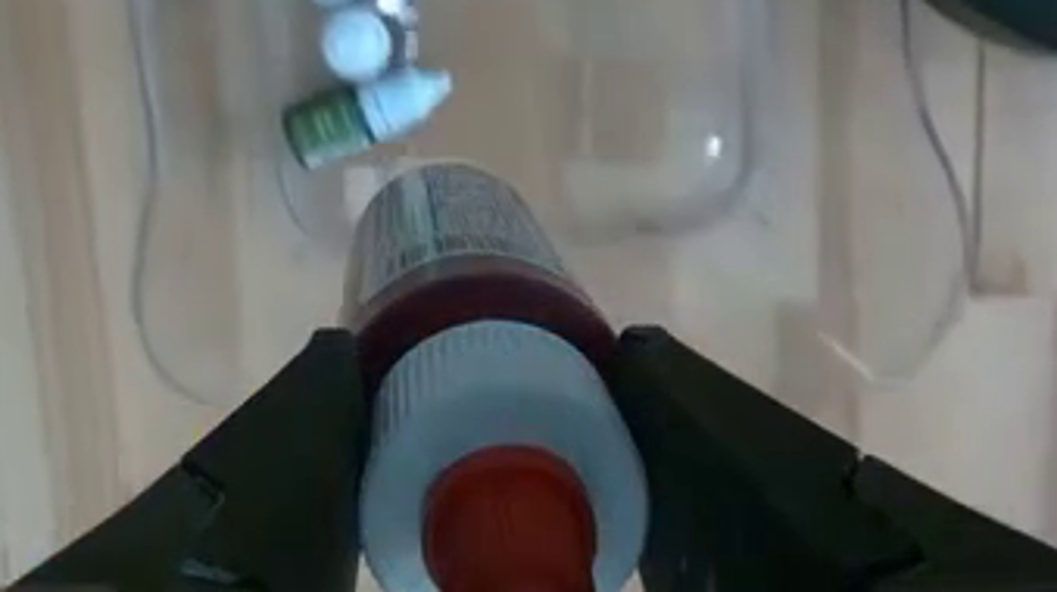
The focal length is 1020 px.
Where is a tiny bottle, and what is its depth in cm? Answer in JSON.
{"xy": [344, 119], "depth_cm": 28.4}
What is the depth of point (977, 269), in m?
0.300
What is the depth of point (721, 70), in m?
0.295
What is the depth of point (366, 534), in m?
0.071
